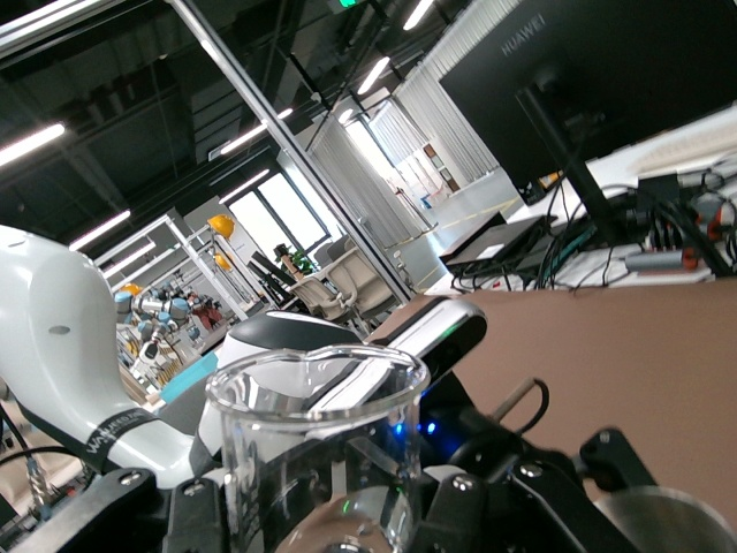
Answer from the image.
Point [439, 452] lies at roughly 22.5 cm from the camera.
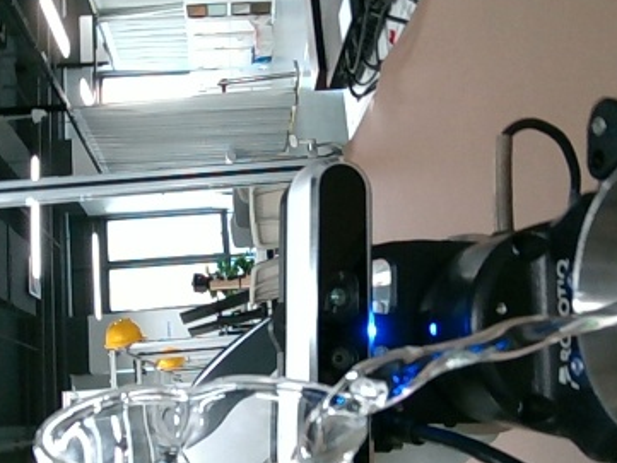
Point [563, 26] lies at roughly 51.4 cm from the camera.
